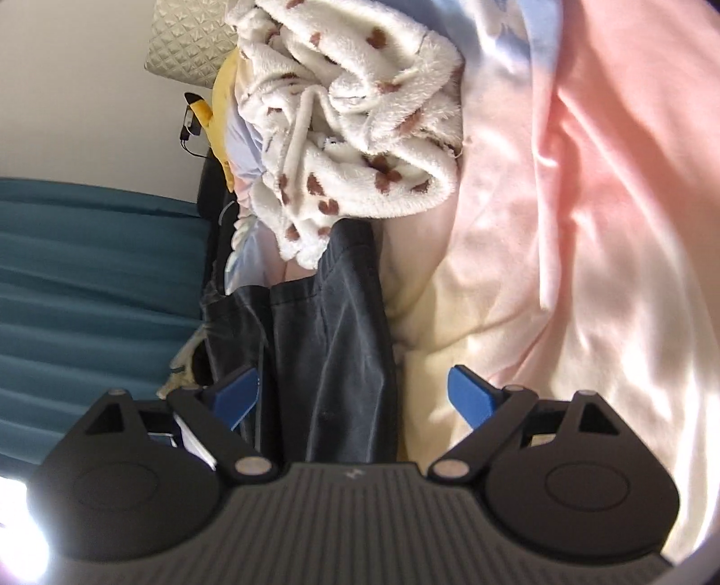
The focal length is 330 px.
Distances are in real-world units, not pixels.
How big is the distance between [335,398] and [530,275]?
195 millimetres

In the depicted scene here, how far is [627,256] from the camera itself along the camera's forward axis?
0.355ft

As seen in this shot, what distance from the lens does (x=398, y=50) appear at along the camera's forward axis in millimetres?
184

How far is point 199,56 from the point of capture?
2.565ft

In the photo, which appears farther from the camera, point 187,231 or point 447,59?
point 187,231

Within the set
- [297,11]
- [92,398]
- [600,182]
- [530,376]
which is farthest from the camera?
[92,398]

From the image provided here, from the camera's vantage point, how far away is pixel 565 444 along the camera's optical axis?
0.055m

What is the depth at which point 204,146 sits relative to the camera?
4.311 feet

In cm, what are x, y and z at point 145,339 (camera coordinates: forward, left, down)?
(141.1, 102.0, 24.9)

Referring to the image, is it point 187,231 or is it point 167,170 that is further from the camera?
point 187,231

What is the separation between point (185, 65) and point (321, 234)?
990 millimetres

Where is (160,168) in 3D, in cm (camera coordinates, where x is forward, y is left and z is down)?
(143.0, 98.0, -61.8)

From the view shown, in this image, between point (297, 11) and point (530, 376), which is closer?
point (530, 376)

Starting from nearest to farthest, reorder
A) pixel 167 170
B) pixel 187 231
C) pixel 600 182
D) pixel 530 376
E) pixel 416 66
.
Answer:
pixel 600 182 → pixel 530 376 → pixel 416 66 → pixel 167 170 → pixel 187 231

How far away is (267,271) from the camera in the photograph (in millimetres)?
450

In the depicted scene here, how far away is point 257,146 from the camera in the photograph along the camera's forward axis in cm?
52.0

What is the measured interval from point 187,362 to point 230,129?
3.345 feet

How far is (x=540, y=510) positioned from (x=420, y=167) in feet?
0.647

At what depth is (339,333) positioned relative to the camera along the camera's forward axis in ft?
0.914

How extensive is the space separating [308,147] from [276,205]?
18.2 cm

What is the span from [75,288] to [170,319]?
1.853 feet

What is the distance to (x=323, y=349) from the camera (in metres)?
0.341

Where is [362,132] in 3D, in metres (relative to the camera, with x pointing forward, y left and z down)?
(0.214, -0.006, -0.107)
